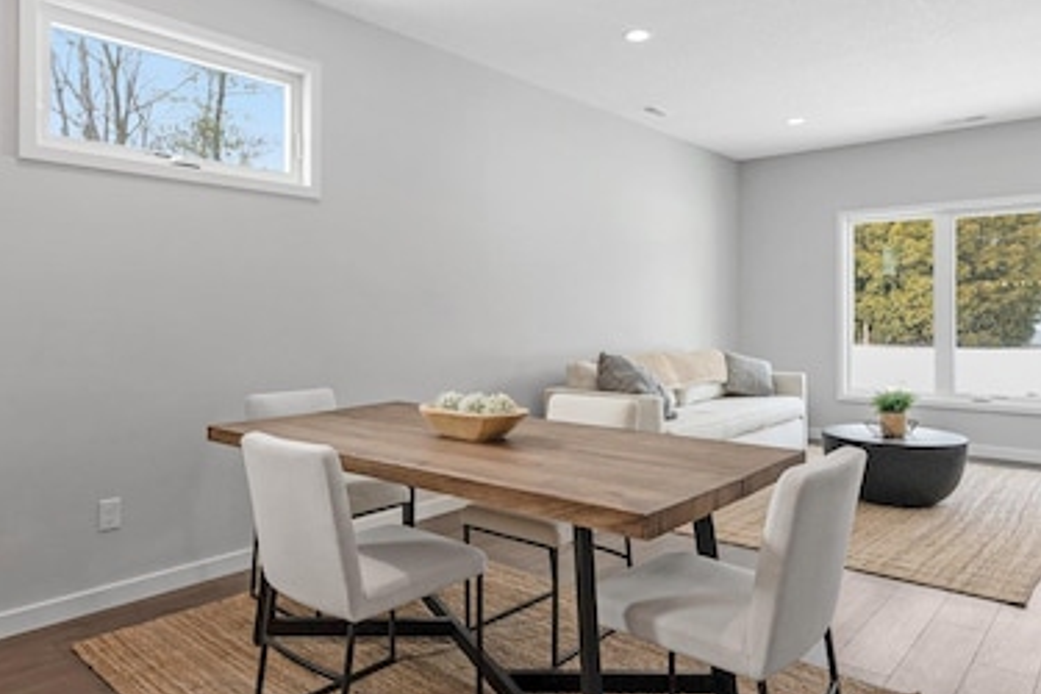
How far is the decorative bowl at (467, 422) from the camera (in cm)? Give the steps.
Edges: (419, 410), (527, 413)
Physical size ~ 32.8 cm
Apparent size = sqrt((527 - 419)**2 + (413 - 410)**2) = 108 px
Focal length ~ 740 px
Distance from the camera = focal length * physical size / apparent size = 740 * 32.8 / 108 = 224.7 cm
